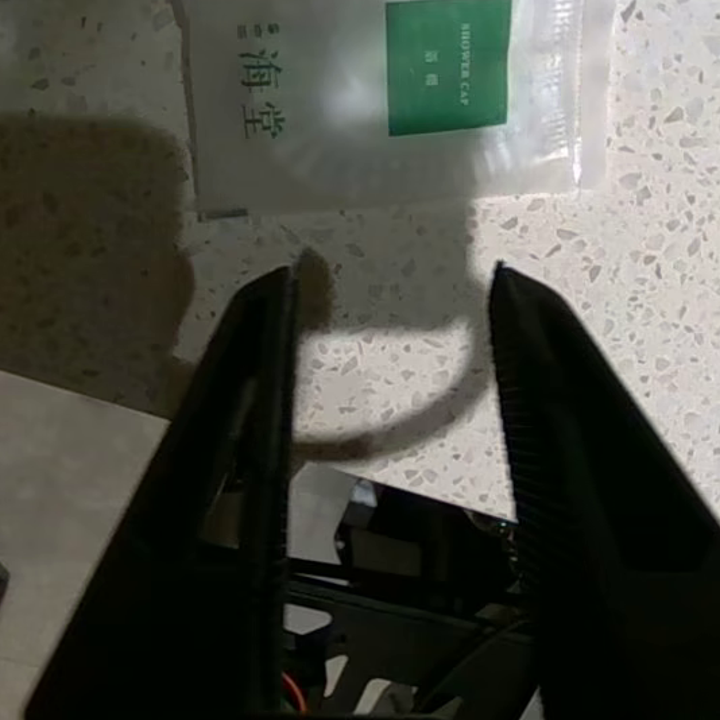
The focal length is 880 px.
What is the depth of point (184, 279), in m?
0.22
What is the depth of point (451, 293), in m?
0.23
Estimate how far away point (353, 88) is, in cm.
19.5
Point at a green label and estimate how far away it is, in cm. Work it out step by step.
Location: (446, 34)
Edges: (388, 66), (508, 62)
Apparent size = sqrt((508 - 388)^2 + (66 - 62)^2) = 120 px
Actual size: about 2.7 cm
Distance = focal length * actual size / apparent size = 880 * 2.7 / 120 = 19.8 cm
